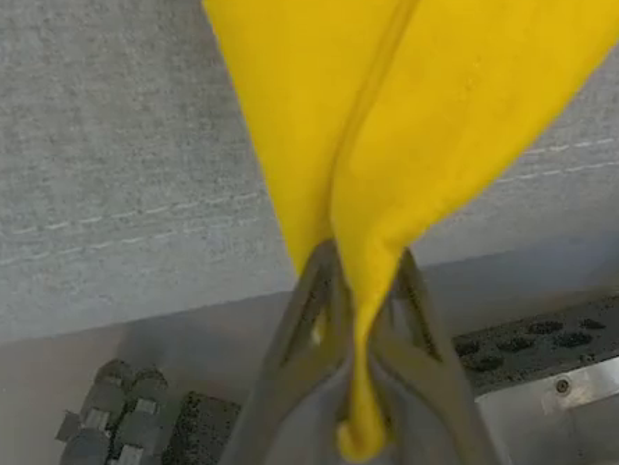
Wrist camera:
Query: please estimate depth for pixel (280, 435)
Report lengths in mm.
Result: 72 mm, roughly.
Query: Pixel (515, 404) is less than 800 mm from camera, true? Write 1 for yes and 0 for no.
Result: 1
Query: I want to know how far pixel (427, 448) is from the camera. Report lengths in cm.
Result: Depth: 7.1 cm.
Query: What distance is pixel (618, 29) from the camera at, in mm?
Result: Pixel (618, 29) sits about 141 mm away.
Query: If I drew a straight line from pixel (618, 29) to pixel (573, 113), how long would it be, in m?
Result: Roughly 0.031 m in a straight line.
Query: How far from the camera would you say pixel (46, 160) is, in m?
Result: It's 0.144 m away.
